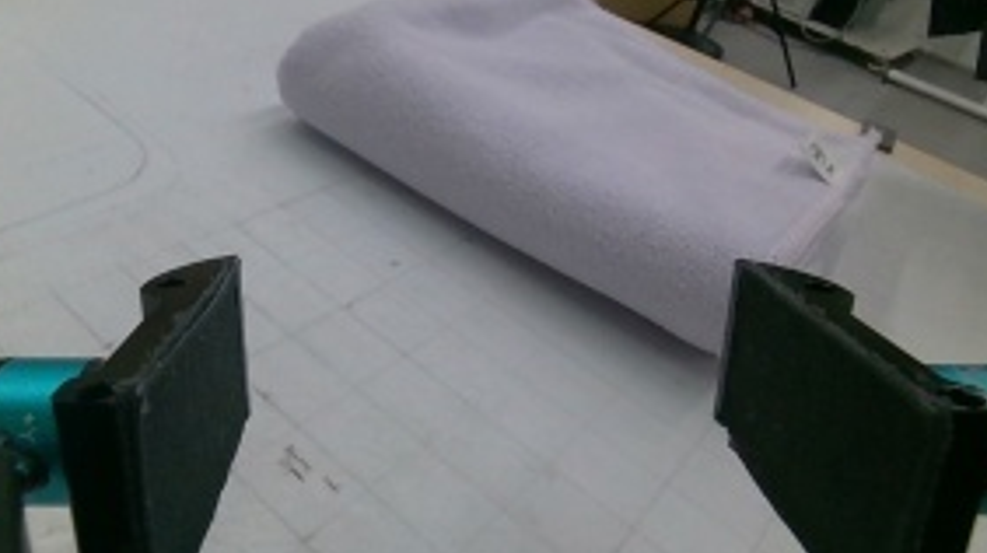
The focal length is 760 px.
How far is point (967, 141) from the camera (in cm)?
244.2
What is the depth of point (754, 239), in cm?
20.8
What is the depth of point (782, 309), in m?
0.09
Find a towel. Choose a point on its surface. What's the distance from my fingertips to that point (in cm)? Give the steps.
Where the fingertips would meet: at (479, 315), depth ≈ 11.2 cm
Towel: at (488, 89), depth ≈ 25.8 cm
Ahead = object depth − fingertip depth = 25.8 − 11.2 = 14.6 cm
Right of the fingertips ≈ 1.7 cm
Down from the fingertips ≈ -6.8 cm
Total distance = √(ahead² + right² + down²) = √(14.6² + 1.7² + (-6.8)²) = 16.2 cm
